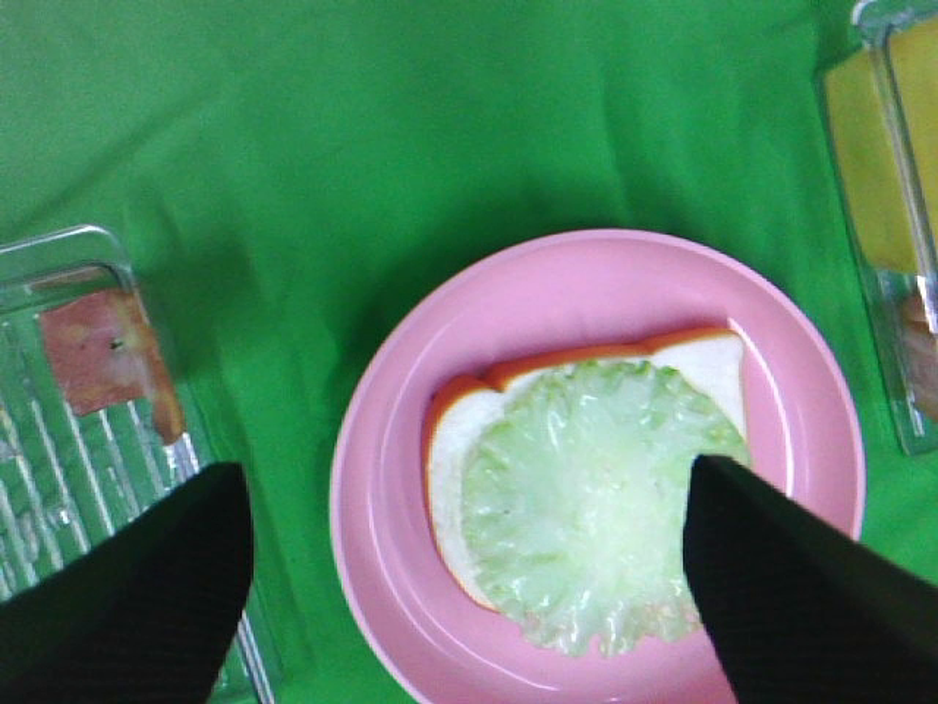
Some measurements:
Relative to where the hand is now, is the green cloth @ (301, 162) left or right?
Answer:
Left!
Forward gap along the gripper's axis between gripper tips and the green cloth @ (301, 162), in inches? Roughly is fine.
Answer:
I'd say 7 inches.
